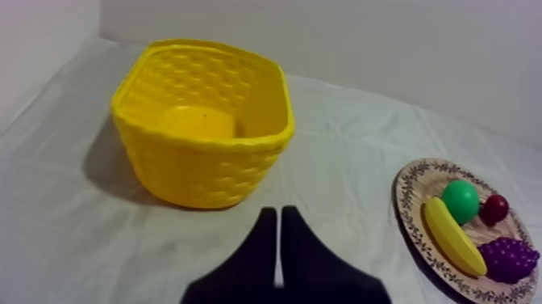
which is deeper pixel (x=371, y=120) or pixel (x=210, y=150)
=> pixel (x=371, y=120)
which is deeper pixel (x=481, y=236) or pixel (x=129, y=66)
=> pixel (x=129, y=66)
How far back from the lens is pixel (x=367, y=69)? Say it as you would aloud.
=> twenty-seven inches
